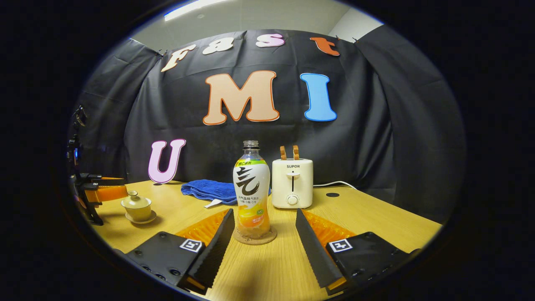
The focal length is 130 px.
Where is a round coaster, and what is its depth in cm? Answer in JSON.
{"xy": [270, 235], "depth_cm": 22.8}
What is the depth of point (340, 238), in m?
0.078
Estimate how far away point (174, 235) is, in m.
0.063
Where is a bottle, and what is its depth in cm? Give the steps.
Position in the image: (251, 177)
Endpoints: (235, 189), (268, 189)
Size in the image = 268 - 235 = 33 px
Actual size ≈ 5.4 cm
Distance = focal length * actual size / size in the image = 130 * 5.4 / 33 = 21.3 cm
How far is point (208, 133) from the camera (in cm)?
64.7
